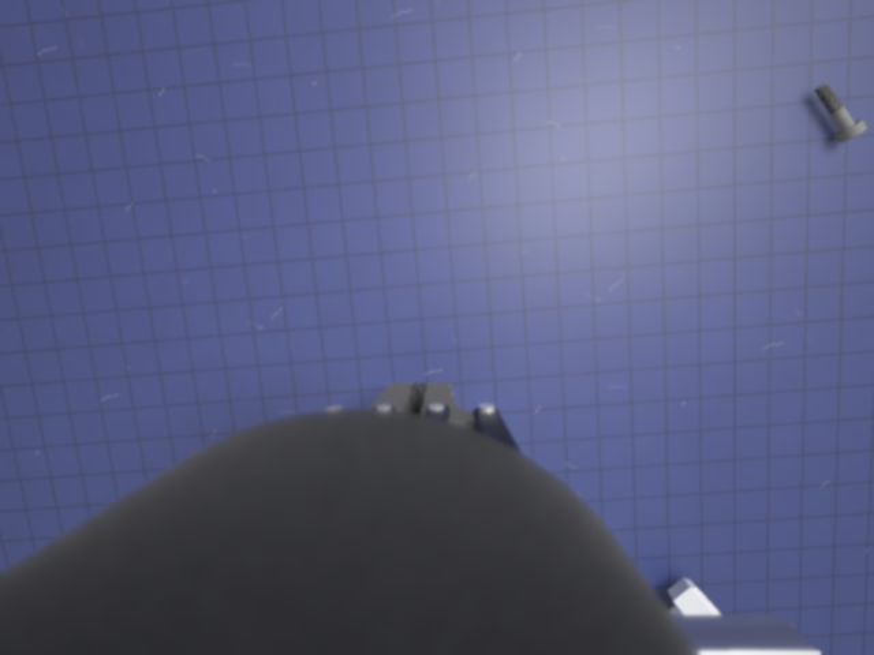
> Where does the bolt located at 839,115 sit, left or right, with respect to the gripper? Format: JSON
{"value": "right"}
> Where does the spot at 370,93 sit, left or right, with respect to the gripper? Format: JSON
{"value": "left"}
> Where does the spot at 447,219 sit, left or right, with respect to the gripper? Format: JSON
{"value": "right"}
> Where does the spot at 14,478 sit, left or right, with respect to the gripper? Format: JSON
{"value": "left"}
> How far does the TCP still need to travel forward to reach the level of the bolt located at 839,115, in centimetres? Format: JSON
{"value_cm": 2.3}
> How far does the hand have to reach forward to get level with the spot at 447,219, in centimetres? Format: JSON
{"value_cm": 3.1}
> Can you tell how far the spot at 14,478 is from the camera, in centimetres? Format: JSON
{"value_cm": 19.7}
